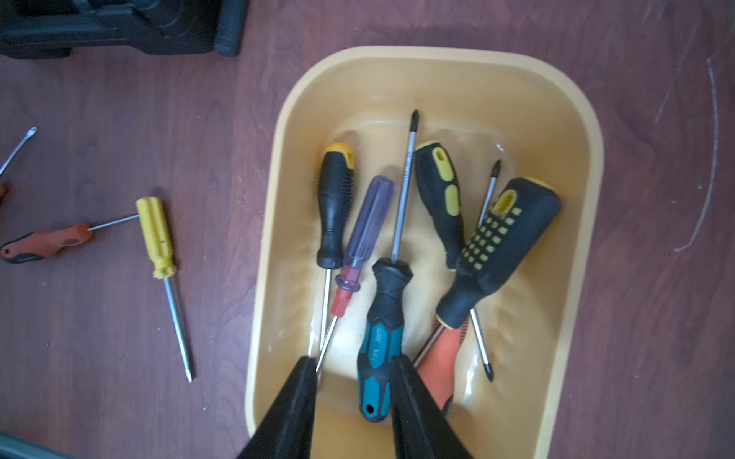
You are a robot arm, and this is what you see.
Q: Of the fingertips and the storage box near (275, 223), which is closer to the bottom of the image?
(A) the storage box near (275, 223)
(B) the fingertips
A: B
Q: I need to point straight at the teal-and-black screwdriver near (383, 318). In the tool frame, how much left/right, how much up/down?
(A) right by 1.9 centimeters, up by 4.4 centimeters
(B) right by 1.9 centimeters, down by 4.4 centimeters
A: B
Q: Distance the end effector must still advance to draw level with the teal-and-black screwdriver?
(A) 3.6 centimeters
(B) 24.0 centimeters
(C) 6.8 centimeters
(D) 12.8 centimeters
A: C
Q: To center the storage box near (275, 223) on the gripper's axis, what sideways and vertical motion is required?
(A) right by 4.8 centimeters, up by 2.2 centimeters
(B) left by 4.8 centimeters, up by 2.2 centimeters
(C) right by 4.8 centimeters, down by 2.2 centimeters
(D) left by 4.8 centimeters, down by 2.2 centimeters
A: B
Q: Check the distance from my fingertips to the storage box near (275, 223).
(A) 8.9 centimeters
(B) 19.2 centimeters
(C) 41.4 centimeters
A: A
